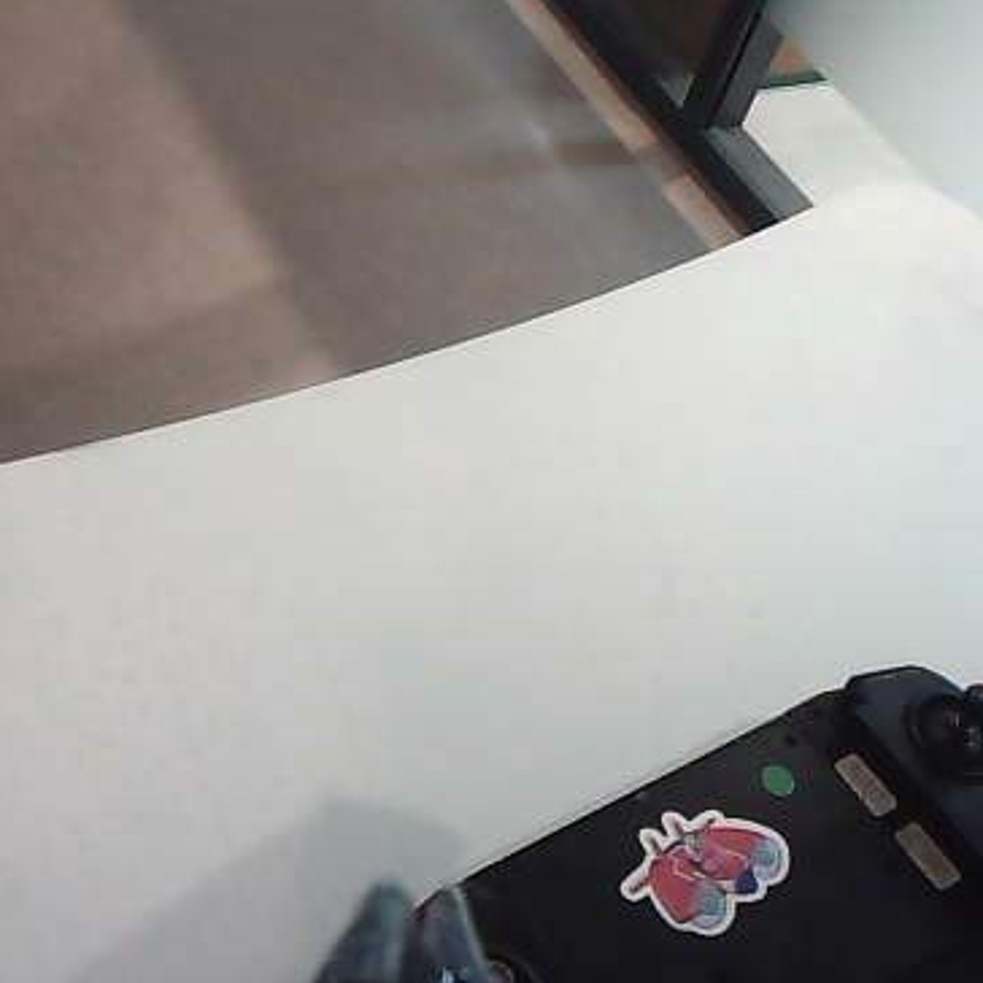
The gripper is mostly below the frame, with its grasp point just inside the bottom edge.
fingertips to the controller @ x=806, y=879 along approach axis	7.2 inches
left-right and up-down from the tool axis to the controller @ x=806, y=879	3.4 inches to the right / 7.8 inches down
